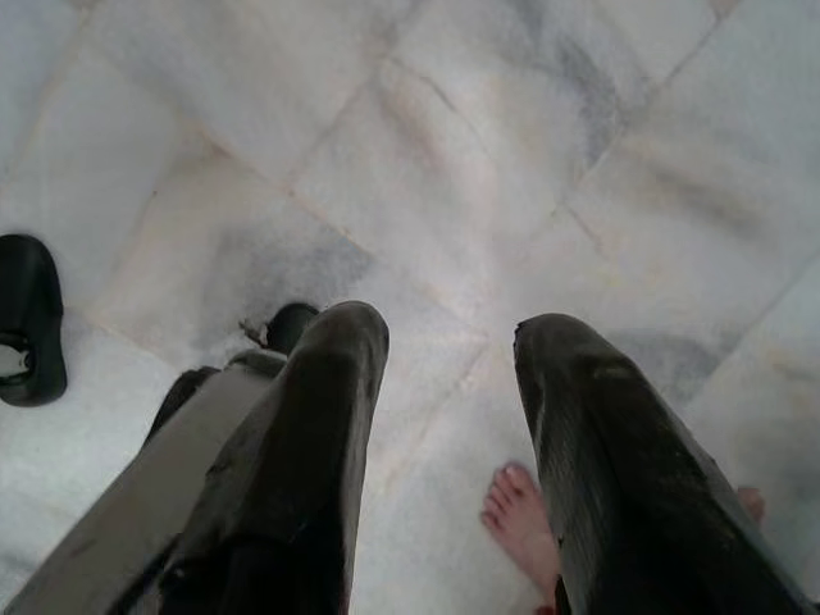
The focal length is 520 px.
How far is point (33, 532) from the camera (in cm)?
64.2
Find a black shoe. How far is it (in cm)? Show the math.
Position in the image: (24, 320)
Edges: (33, 237), (33, 405)
Apparent size = 405 - 237 = 168 px
Physical size ≈ 19.5 cm
Distance from the camera = focal length * physical size / apparent size = 520 * 19.5 / 168 = 60.4 cm
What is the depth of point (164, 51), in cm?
59.0
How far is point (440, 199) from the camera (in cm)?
65.5
